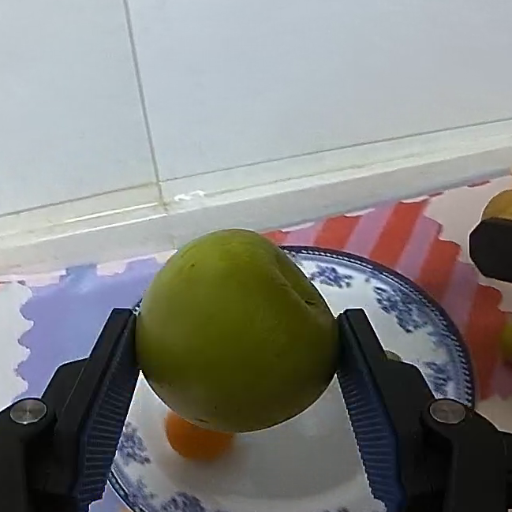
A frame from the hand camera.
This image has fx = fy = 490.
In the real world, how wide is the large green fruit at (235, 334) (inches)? 1.7 in
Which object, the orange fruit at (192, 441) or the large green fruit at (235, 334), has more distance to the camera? the orange fruit
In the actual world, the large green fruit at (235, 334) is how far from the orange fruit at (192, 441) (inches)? 5.9 in
